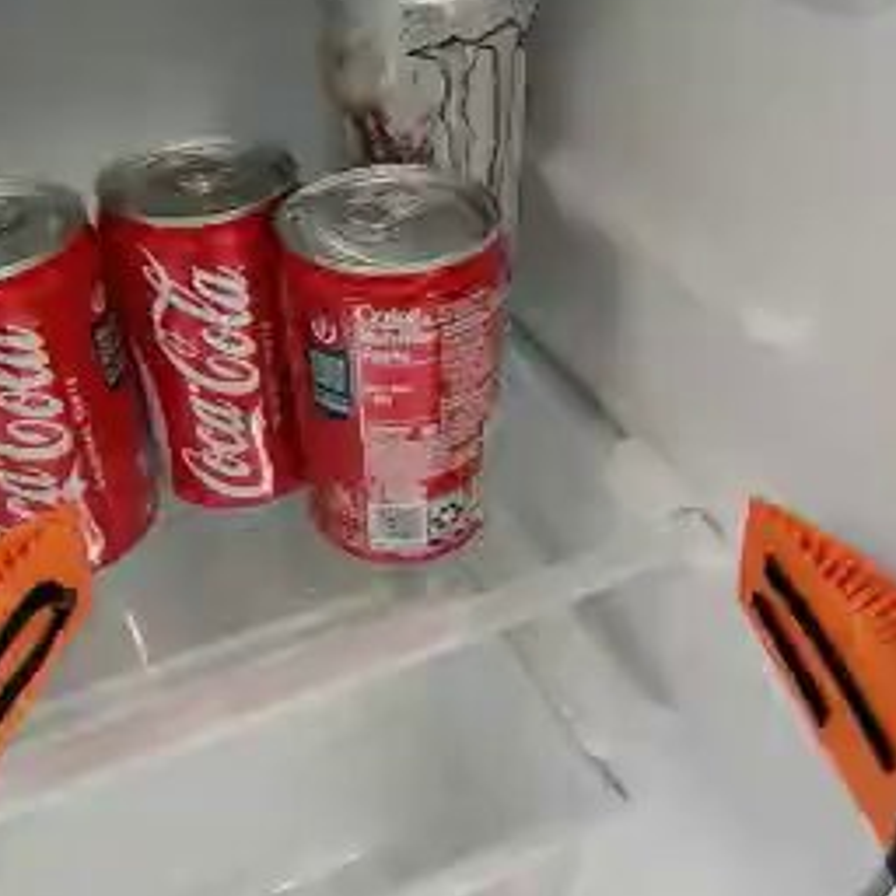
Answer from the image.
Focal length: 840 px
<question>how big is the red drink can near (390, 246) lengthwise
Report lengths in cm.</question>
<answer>10.9 centimeters</answer>
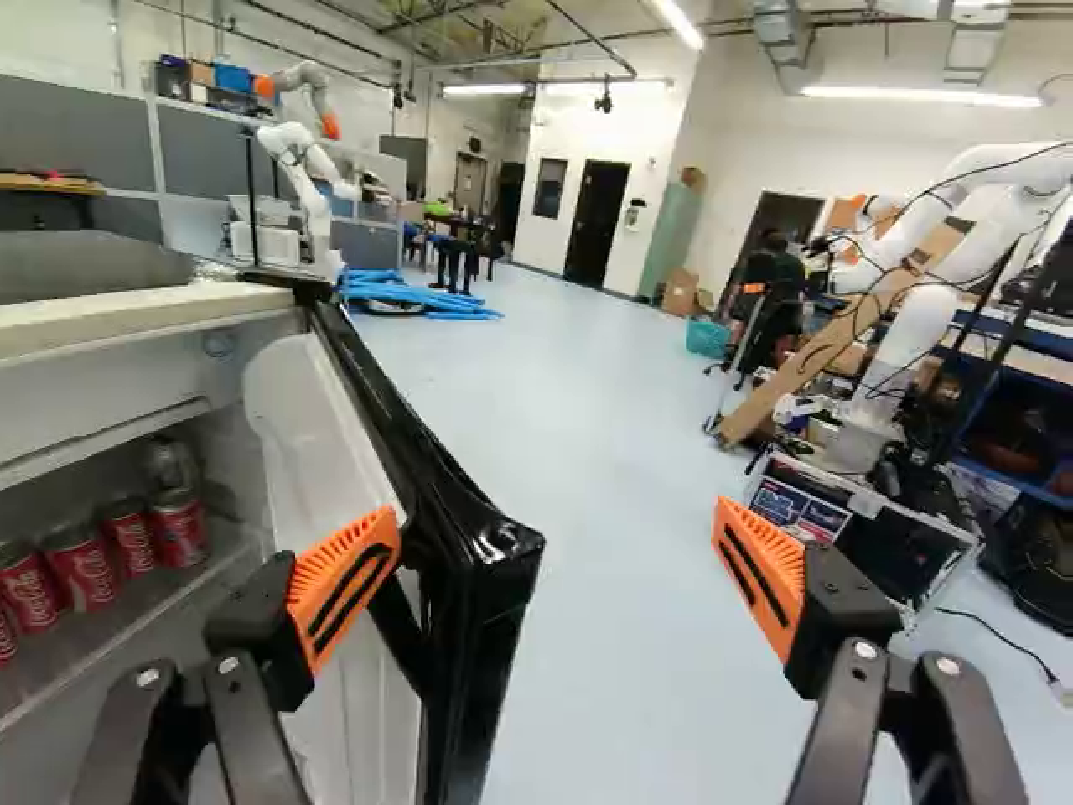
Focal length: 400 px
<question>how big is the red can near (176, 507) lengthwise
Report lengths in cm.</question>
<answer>10.6 centimeters</answer>
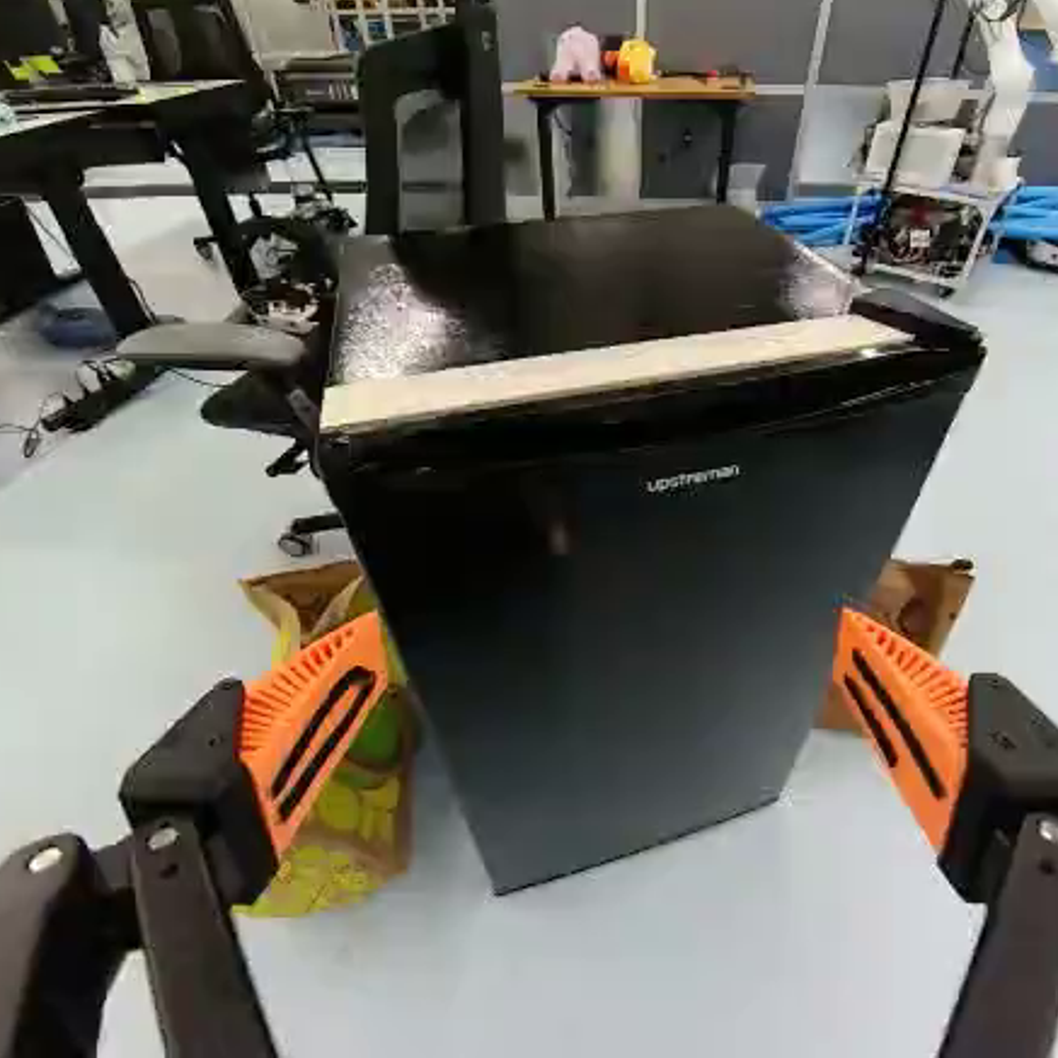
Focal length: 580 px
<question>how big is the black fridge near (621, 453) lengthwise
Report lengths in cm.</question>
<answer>84.0 centimeters</answer>
